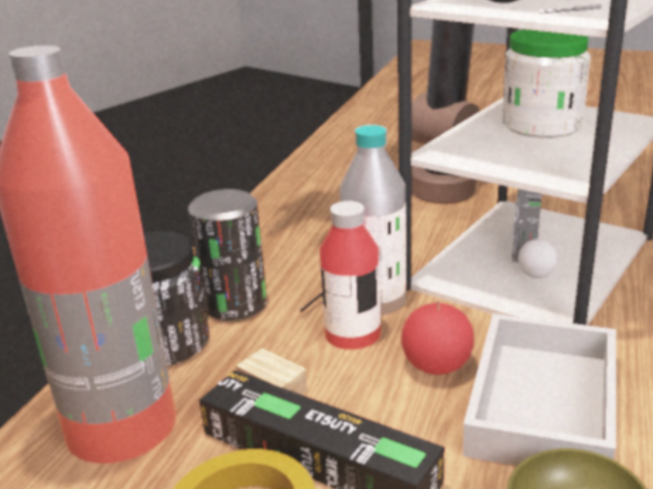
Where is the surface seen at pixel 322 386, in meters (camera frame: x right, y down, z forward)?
(-0.003, 0.127, 0.674)

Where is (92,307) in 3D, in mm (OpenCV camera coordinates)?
(-162, 44, 545)

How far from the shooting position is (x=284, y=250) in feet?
2.979

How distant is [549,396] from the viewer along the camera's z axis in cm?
63.5

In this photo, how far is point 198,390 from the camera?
0.681 meters

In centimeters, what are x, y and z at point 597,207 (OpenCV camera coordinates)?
(23.6, -3.3, 63.6)

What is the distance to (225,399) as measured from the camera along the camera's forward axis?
609 mm

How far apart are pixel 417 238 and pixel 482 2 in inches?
12.47

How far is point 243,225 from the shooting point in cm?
72.9

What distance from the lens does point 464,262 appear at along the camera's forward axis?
84.6 centimetres

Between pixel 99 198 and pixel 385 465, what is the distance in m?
0.268

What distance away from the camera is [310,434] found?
56.5cm

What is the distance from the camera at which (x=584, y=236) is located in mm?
655

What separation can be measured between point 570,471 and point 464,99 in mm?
554

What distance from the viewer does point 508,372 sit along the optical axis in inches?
26.32
